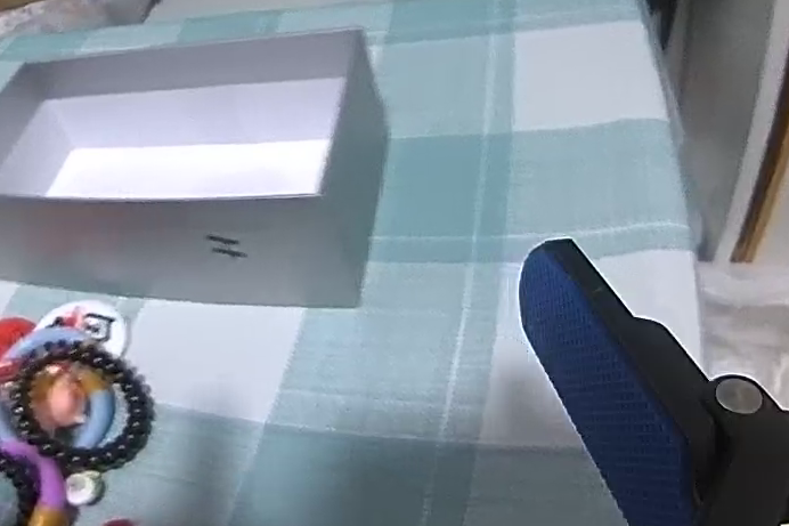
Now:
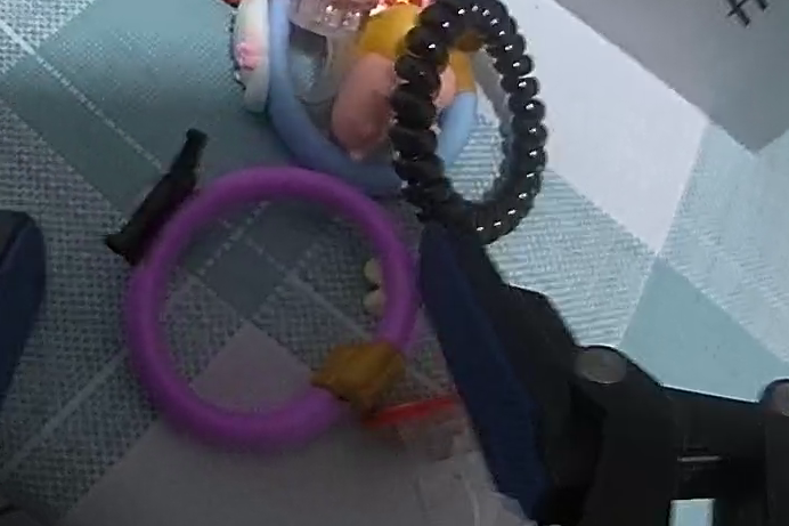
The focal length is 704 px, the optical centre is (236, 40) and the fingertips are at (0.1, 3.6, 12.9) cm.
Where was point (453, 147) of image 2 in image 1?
[95, 425]
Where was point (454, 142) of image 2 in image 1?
[94, 422]
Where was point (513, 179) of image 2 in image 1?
[127, 429]
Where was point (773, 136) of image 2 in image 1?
[357, 293]
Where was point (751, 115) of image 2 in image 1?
[329, 292]
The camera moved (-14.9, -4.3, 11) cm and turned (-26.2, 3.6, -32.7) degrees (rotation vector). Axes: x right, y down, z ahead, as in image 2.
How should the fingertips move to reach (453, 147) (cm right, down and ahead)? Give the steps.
Same point in image 1: (95, 425)
Lens distortion: too large to triangulate
Depth ≈ 14.1 cm
Right of the camera ≈ 4.5 cm
Down from the camera ≈ 2.2 cm
From the fingertips = (right, down, depth) - fingertips = (4.5, 2.2, 14.1) - (0.1, 3.6, 12.9) = (4.4, -1.4, 1.2) cm
Between the fingers? maybe
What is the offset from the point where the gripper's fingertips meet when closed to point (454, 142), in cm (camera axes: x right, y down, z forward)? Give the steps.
Same point in image 1: (94, 422)
Lens distortion: too large to triangulate
Depth ≈ 14.1 cm
Right of the camera ≈ 4.6 cm
Down from the camera ≈ 2.1 cm
From the fingertips = (right, down, depth) - fingertips = (4.6, 2.1, 14.1) - (0.1, 3.6, 12.9) = (4.5, -1.5, 1.2) cm
Between the fingers? no
